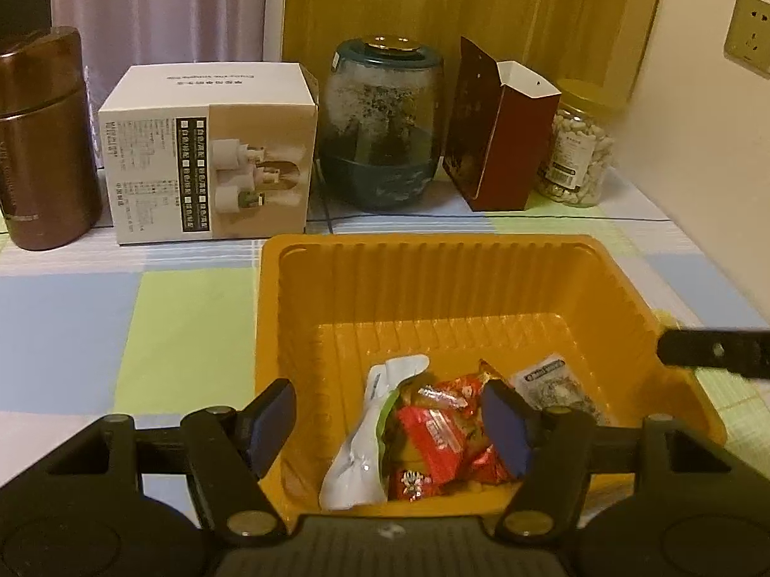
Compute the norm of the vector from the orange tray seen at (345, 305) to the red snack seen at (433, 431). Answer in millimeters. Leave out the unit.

134

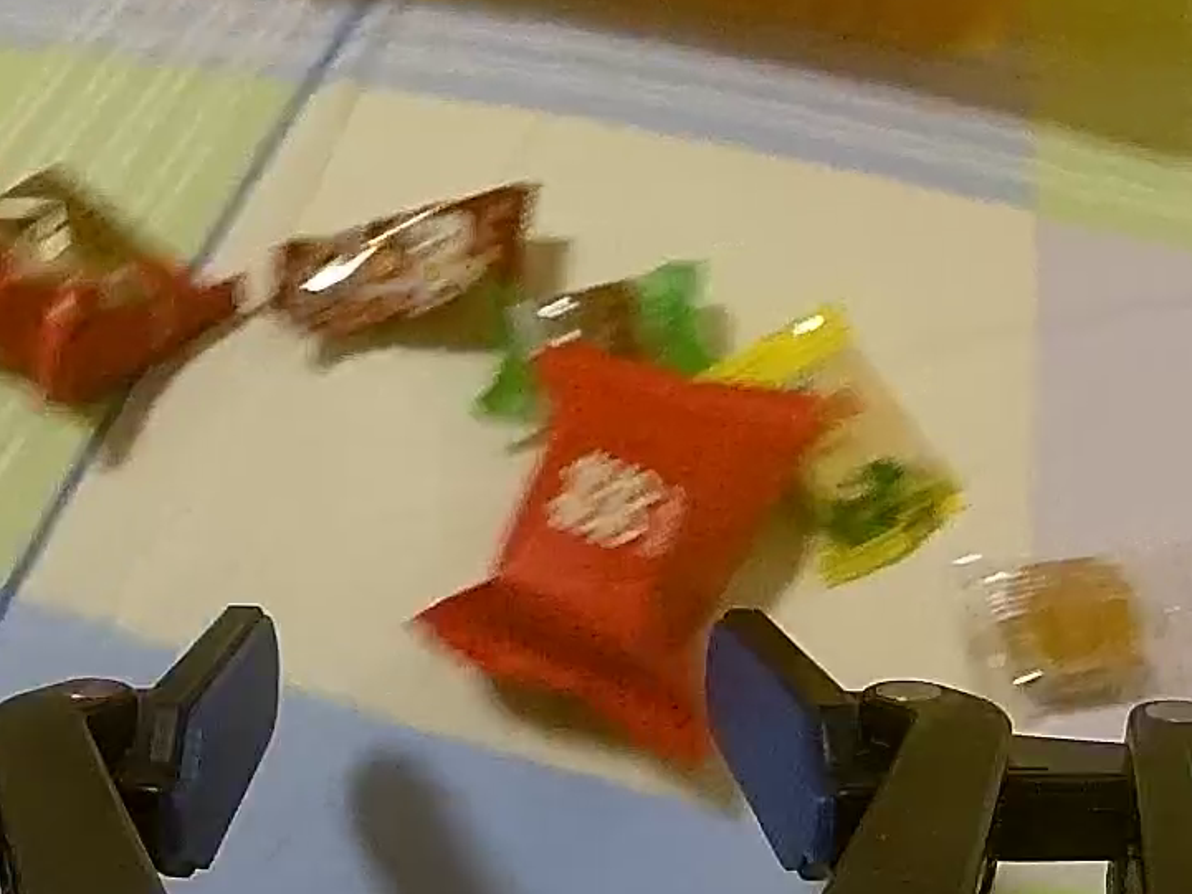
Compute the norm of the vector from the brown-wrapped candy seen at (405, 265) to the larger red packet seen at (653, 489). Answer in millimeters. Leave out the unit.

71

